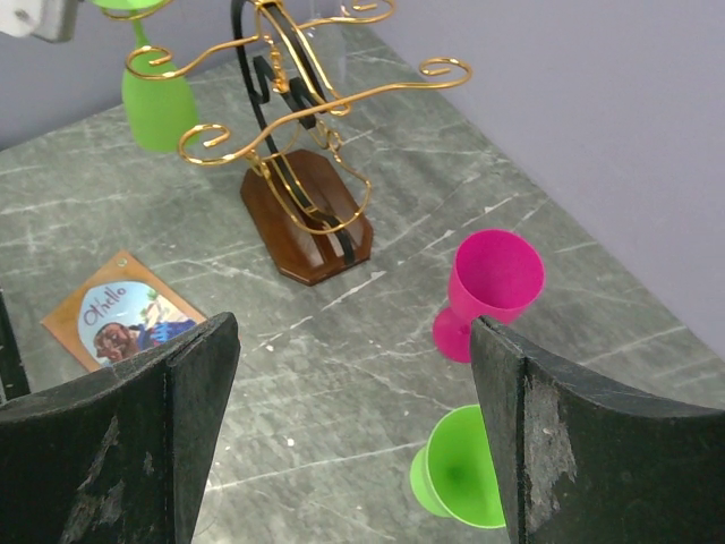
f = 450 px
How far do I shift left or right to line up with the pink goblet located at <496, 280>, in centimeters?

Right 13.3 centimeters

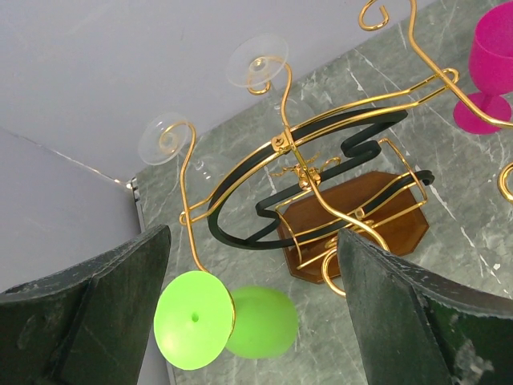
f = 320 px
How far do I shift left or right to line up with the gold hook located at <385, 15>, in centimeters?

Right 11.8 centimeters

